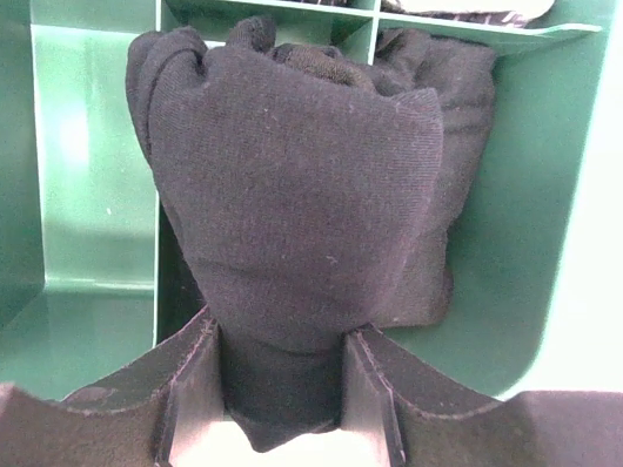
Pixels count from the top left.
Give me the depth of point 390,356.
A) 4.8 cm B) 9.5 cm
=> B
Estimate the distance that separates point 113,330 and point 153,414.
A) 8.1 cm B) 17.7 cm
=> B
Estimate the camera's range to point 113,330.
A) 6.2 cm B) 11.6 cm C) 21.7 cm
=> C
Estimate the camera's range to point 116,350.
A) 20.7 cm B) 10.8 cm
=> A
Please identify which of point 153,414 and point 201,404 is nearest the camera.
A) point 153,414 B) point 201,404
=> A
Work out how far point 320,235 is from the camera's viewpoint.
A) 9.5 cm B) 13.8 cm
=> A
